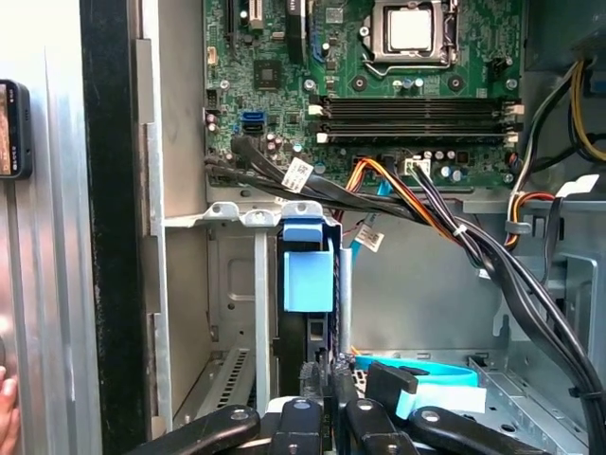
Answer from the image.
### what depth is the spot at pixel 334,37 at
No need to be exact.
Looks like 29 cm.

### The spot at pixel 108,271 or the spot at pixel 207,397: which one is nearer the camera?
I'd say the spot at pixel 108,271.

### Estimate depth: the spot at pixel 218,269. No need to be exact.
I'd estimate 32 cm.

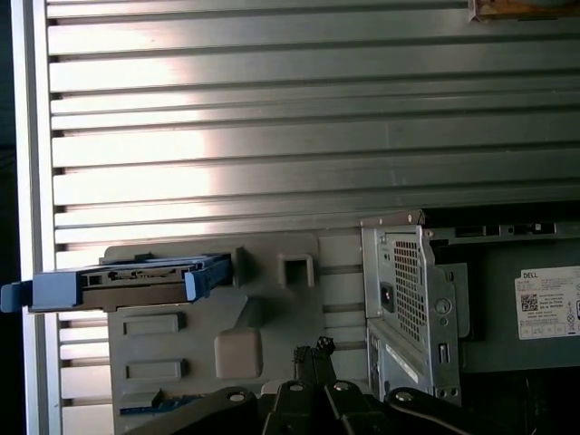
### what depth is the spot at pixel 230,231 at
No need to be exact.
Looks like 37 cm.

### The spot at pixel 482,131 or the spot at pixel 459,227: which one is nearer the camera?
I'd say the spot at pixel 459,227.

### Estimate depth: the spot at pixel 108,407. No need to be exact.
I'd estimate 36 cm.

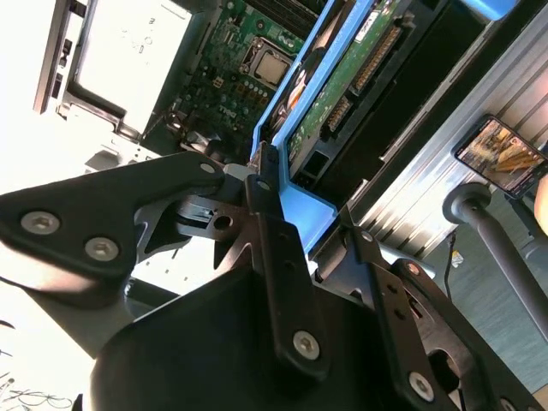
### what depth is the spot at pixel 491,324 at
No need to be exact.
Looks like 199 cm.

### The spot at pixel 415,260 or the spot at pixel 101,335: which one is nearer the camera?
I'd say the spot at pixel 101,335.

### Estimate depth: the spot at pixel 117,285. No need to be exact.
I'd estimate 7 cm.

